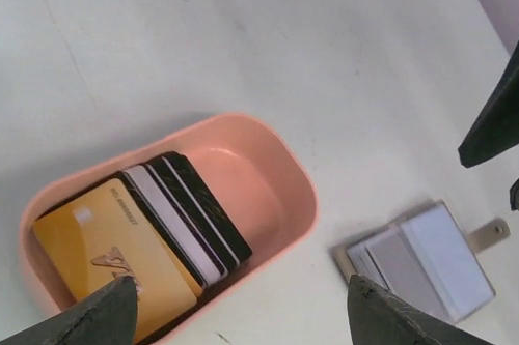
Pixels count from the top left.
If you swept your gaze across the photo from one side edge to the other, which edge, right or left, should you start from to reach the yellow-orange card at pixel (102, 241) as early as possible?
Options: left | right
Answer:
left
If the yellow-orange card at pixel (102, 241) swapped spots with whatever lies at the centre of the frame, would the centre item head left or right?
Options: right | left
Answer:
left
